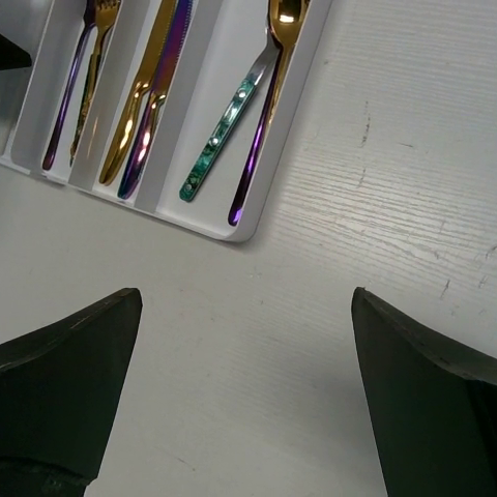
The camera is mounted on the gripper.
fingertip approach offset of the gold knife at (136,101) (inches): 10.8
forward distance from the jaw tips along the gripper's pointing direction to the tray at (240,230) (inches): 5.4
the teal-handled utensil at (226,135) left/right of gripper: left
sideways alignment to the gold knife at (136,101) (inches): left by 4.6
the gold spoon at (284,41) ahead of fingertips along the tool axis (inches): 10.3
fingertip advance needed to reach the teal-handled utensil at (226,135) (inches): 8.5
